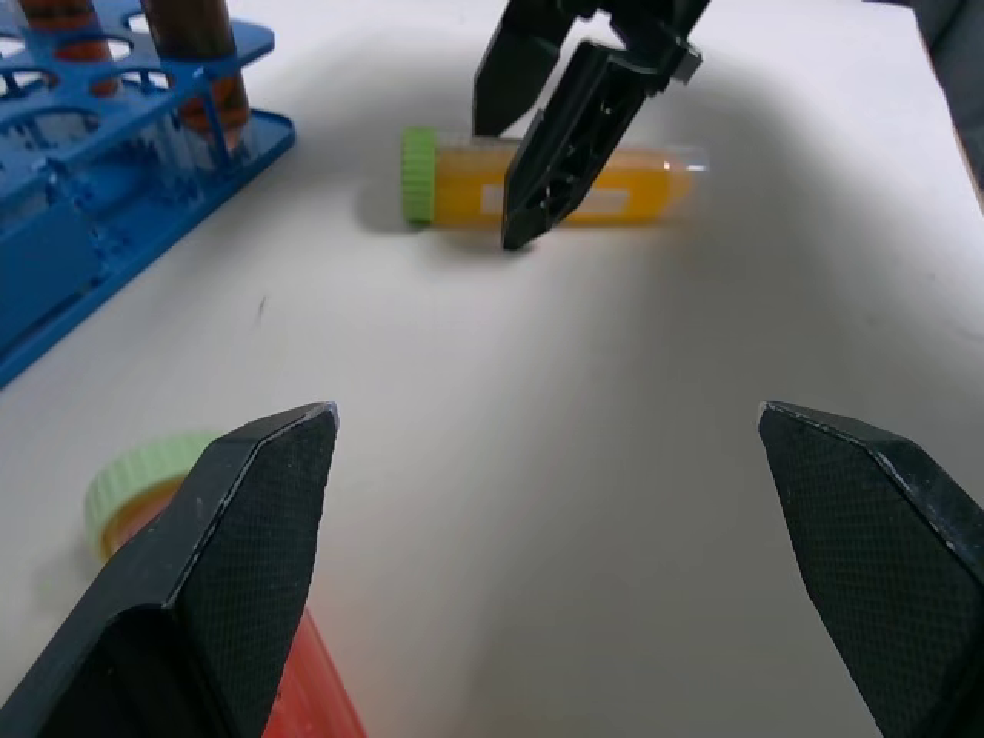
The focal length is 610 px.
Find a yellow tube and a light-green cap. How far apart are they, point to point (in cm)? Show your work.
Yellow tube: pixel (452, 172), depth ≈ 22.3 cm
Light-green cap: pixel (418, 157), depth ≈ 21.8 cm
Difference in the image plane ≈ 1.3 cm
Depth difference = 22.3 - 21.8 = 0.5 cm
Distance = sqrt(difference in the image plane^2 + depth difference^2) = sqrt(1.3^2 + 0.5^2) = 1.4 cm
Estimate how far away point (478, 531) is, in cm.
15.0
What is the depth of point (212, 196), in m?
0.24
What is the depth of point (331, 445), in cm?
10.0
